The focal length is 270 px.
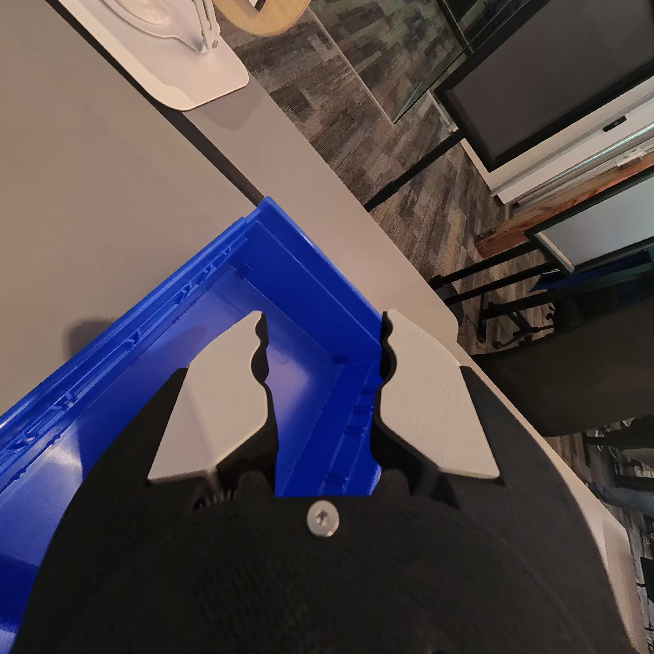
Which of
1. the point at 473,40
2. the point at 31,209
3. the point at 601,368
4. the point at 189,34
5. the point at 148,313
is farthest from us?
the point at 473,40

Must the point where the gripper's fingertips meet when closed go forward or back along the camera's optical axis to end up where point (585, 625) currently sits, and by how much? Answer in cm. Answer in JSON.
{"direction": "back", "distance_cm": 10.4}

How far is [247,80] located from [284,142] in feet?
0.29

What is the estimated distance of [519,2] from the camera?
3.35 meters

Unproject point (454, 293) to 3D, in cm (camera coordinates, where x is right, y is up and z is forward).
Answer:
(93.6, 24.9, 201.3)

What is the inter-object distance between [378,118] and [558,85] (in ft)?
6.62

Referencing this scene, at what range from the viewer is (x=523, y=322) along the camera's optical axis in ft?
7.84

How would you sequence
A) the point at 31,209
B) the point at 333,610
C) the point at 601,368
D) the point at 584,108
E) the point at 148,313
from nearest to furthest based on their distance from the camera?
the point at 333,610 < the point at 148,313 < the point at 31,209 < the point at 584,108 < the point at 601,368

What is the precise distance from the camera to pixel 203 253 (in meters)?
0.18

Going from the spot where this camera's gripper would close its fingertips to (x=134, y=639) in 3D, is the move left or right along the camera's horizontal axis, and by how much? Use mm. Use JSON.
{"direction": "left", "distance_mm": 25}

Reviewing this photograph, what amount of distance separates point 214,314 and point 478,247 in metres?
2.96

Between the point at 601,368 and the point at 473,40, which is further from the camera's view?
the point at 473,40

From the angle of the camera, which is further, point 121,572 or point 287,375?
point 287,375

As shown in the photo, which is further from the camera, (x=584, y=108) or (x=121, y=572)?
(x=584, y=108)

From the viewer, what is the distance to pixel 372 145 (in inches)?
78.30

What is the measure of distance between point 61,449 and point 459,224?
2.98 m

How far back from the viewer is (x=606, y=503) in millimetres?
3071

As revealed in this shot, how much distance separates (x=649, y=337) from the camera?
2.318 feet

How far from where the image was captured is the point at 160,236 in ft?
0.87

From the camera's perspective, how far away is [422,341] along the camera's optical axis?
10.4cm

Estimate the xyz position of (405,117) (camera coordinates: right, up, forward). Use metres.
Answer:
(0.714, 1.899, 2.485)

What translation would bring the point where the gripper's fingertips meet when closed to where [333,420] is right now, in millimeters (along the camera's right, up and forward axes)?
(9, -108, 154)

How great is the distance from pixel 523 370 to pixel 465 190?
9.088 ft

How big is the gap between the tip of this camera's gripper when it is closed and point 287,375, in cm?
18.0

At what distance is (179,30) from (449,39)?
5.89m

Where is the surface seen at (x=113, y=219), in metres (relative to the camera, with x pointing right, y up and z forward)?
(-0.190, 0.096, 0.245)

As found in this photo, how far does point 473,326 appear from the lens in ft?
7.22
